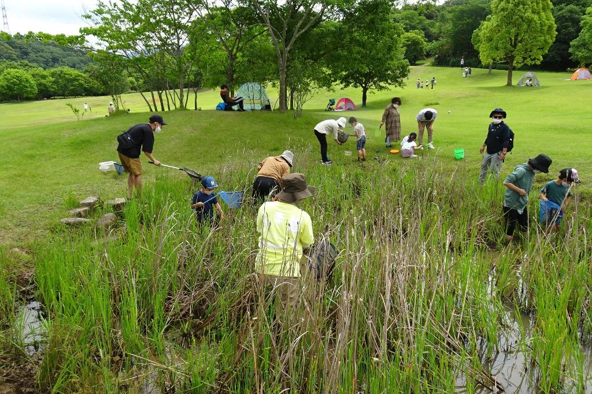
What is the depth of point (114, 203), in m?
6.38
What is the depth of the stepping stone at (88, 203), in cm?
655.1
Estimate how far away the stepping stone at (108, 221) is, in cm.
572.3
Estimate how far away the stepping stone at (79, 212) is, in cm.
612.5
